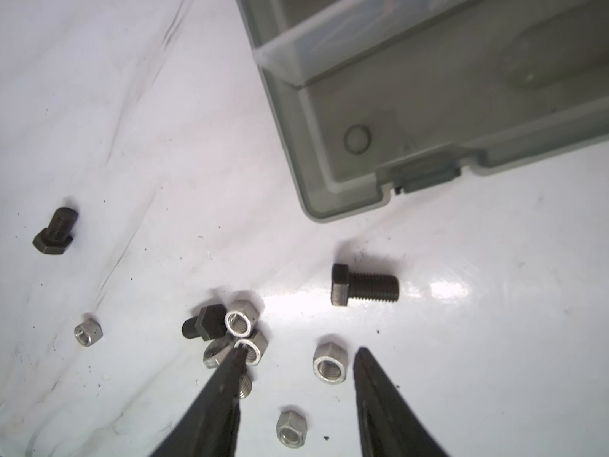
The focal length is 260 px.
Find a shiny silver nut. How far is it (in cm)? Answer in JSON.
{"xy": [89, 332], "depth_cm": 26.3}
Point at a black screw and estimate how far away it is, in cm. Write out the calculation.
Location: (350, 284)
Edge pixels: (331, 284), (398, 287)
Span in the image = sqrt((398 - 331)^2 + (287 - 284)^2) = 67 px
Real span: about 4.0 cm
Depth = focal length * real span / span in the image = 260 * 4.0 / 67 = 15.5 cm
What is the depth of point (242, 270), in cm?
19.8
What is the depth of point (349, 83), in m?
0.14
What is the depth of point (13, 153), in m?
0.24
